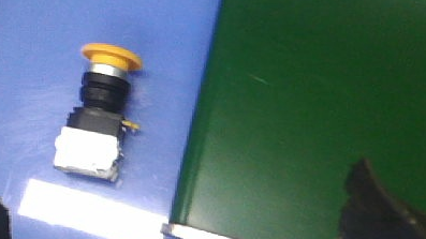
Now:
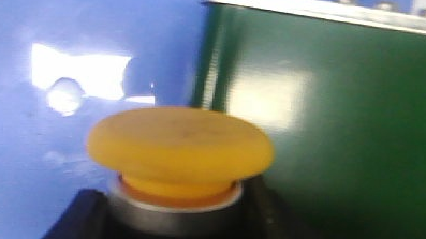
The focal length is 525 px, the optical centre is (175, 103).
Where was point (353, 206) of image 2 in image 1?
[310, 72]
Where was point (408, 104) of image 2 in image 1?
[343, 16]
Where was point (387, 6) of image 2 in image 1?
out of view
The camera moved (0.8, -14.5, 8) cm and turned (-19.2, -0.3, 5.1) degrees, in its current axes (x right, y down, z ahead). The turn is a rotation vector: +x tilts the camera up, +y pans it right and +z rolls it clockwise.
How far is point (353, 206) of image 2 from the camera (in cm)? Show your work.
In image 1: (310, 72)
Lens distortion: small
Without the rotation = (310, 72) rotated by (19.2, 0.3, -5.1) degrees = (313, -129)
Shift in y = -129 - 206 = -335 px
Pixels from centre = -129 - 103 = -232 px
Depth = (focal length * move down - pixels from centre * move ahead) / shift = (525 * (-14.5) - (-232) * 8) / (-335) = (-7612.5 - (-1856)) / (-335) = -5756.5 / (-335) = 17.2 cm
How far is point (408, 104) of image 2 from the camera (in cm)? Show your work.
In image 1: (343, 16)
Lens distortion: small
Without the rotation = (343, 16) rotated by (19.2, 0.3, -5.1) degrees = (350, -201)
Shift in y = -201 - 104 = -305 px
Pixels from centre = -201 - 103 = -304 px
Depth = (focal length * move down - pixels from centre * move ahead) / shift = (525 * (-14.5) - (-304) * 8) / (-305) = (-7612.5 - (-2432)) / (-305) = -5180.5 / (-305) = 17.0 cm
